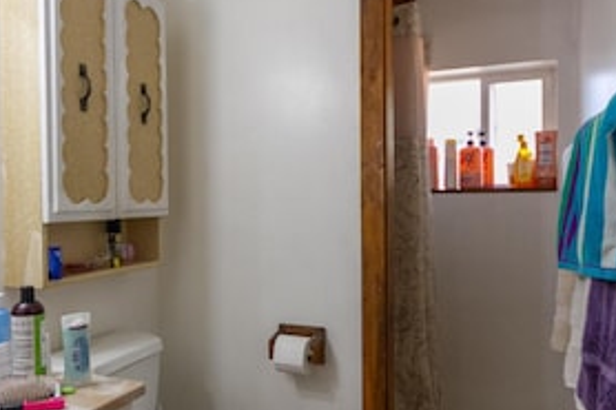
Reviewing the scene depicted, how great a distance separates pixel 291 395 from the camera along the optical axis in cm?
236

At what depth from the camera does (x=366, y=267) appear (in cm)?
227

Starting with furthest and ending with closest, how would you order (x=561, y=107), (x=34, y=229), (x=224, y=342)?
(x=561, y=107) > (x=224, y=342) > (x=34, y=229)

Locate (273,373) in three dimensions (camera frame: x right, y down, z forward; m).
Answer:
(-0.13, 0.61, 2.38)

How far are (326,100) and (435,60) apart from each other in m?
1.24

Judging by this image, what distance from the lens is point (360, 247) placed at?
7.56ft

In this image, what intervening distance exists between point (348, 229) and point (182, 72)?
860 millimetres

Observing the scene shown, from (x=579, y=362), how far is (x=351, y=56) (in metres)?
1.22

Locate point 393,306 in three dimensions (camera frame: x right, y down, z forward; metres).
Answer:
(0.30, 0.39, 2.55)

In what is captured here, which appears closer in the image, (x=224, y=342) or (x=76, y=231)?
(x=76, y=231)

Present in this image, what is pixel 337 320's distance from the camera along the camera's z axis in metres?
2.32

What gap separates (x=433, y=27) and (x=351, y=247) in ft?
5.05

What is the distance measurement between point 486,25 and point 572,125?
0.60 meters

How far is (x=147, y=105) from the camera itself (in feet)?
7.02

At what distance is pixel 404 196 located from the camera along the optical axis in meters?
2.78

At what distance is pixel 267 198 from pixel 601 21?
1200mm

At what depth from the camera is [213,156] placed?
8.10 ft

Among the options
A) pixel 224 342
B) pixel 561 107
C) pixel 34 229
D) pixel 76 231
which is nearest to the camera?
pixel 34 229

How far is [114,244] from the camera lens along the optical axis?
2113mm

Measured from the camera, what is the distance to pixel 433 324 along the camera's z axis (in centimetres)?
284

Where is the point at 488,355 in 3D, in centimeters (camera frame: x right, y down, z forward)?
(81, 72, 331)

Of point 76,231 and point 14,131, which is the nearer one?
point 14,131

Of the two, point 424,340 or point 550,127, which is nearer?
point 424,340
